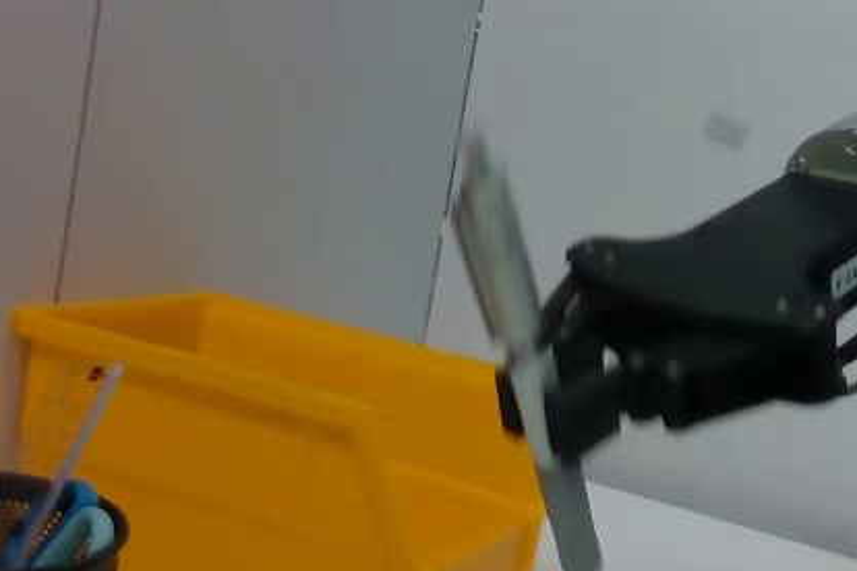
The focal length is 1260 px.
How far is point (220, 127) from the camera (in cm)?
66.7
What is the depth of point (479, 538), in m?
0.543
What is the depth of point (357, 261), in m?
0.838
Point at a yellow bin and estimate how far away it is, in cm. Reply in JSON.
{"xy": [317, 481], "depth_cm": 49.8}
